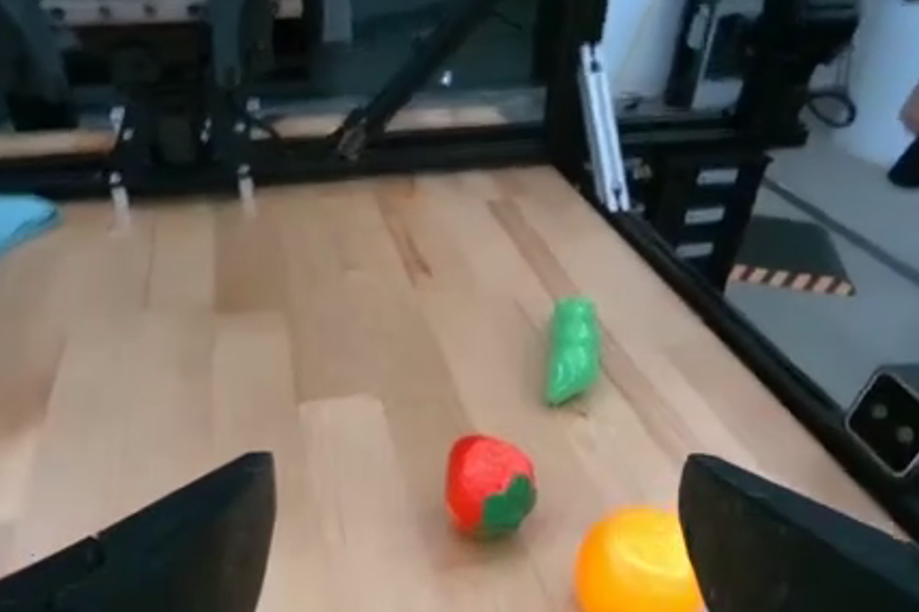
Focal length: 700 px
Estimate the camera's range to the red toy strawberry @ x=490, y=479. About 12 inches from the camera.
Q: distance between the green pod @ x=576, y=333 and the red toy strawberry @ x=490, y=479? My estimate is 6 inches.
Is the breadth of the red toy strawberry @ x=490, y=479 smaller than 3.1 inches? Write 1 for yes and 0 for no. 1
